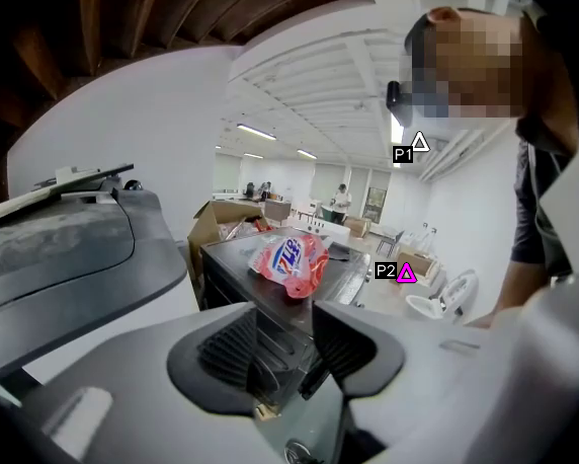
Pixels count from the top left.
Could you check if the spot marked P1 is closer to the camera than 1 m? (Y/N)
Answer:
N.
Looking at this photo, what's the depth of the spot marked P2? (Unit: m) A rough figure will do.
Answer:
Roughly 2.2 m.
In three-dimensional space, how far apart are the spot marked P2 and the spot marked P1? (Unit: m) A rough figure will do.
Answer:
Roughly 2.7 m.
